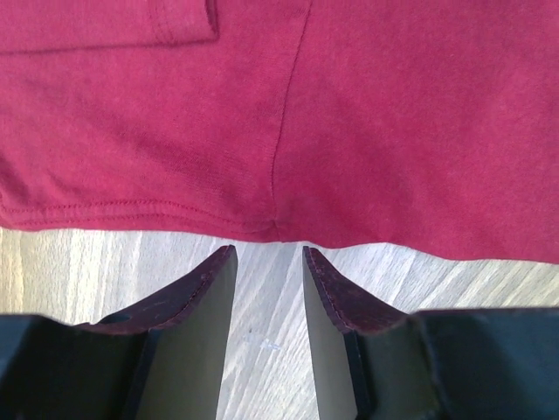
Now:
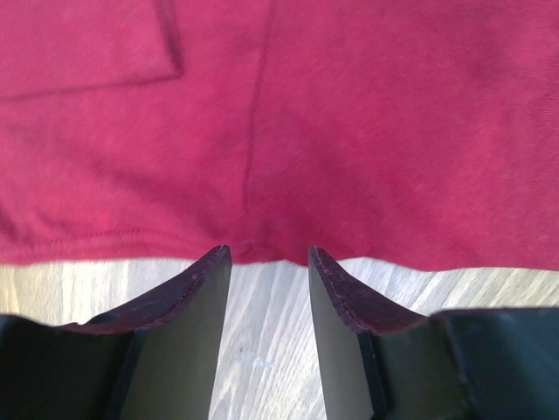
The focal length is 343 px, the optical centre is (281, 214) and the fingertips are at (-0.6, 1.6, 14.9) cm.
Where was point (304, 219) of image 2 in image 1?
[331, 199]
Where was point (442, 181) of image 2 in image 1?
[476, 169]
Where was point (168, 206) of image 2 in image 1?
[190, 177]
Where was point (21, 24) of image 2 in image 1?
out of view
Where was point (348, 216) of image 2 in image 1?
[376, 199]
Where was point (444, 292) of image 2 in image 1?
[464, 283]
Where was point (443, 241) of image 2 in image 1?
[471, 231]
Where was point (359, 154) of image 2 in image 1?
[395, 134]
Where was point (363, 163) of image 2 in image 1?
[398, 144]
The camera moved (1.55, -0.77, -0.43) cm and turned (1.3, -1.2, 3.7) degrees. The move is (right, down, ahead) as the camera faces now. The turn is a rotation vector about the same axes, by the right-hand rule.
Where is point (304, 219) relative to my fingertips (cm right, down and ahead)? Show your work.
Match in image 1: (331, 199)
Lens distortion: small
With the camera's turn undone = (331, 199) rotated by (-1.3, 1.2, -3.7) degrees = (337, 203)
Parallax in x = 337 − 304 = 33 px
Pixels from centre = 337 − 281 = 56 px
Depth = (focal length × move right − pixels from centre × move ahead) ÷ parallax = (343 × 1.55 − 56 × (-0.43)) ÷ 33 = (531.65 − (-24.08)) ÷ 33 = 555.73 ÷ 33 = 16.8 cm
Right of the camera = (x − centre x) × depth ÷ focal length = (304 − 281) × 16.8 ÷ 343 = 1.1 cm
Down from the camera = (y − centre y) × depth ÷ focal length = (219 − 214) × 16.8 ÷ 343 = 0.2 cm
From the fingertips = (right, down, depth) − fingertips = (1.1, 0.2, 16.8) − (-0.6, 1.6, 14.9) = (1.7, -1.4, 1.9) cm
Between the fingers? no
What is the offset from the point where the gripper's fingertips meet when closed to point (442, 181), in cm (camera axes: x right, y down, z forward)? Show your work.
Match in image 1: (476, 169)
Lens distortion: small
With the camera's turn undone = (476, 169) rotated by (-1.3, 1.2, -3.7) degrees = (482, 164)
Parallax in x = 482 − 442 = 40 px
Pixels from centre = 482 − 281 = 201 px
Depth = (focal length × move right − pixels from centre × move ahead) ÷ parallax = (343 × 1.55 − 201 × (-0.43)) ÷ 40 = (531.65 − (-86.43)) ÷ 40 = 618.08 ÷ 40 = 15.5 cm
Right of the camera = (x − centre x) × depth ÷ focal length = (442 − 281) × 15.5 ÷ 343 = 7.3 cm
Down from the camera = (y − centre y) × depth ÷ focal length = (181 − 214) × 15.5 ÷ 343 = -1.5 cm
From the fingertips = (right, down, depth) − fingertips = (7.3, -1.5, 15.5) − (-0.6, 1.6, 14.9) = (7.9, -3.1, 0.6) cm
Between the fingers? no
